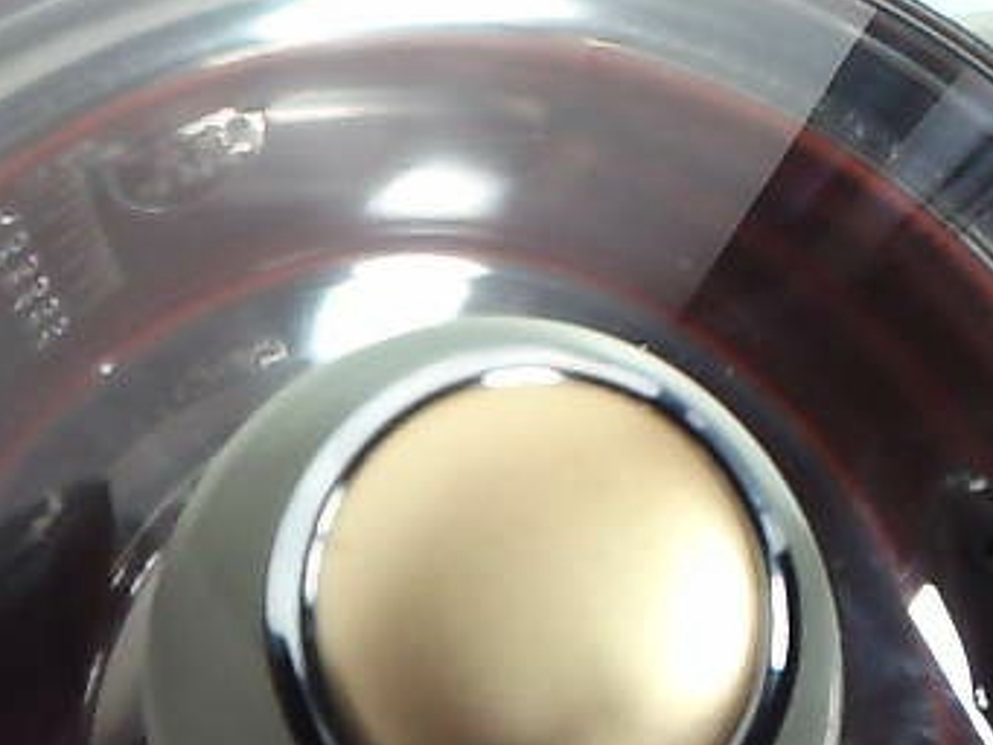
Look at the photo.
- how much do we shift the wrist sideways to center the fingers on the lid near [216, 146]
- Left by 4.7 cm
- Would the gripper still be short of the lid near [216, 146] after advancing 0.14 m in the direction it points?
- No
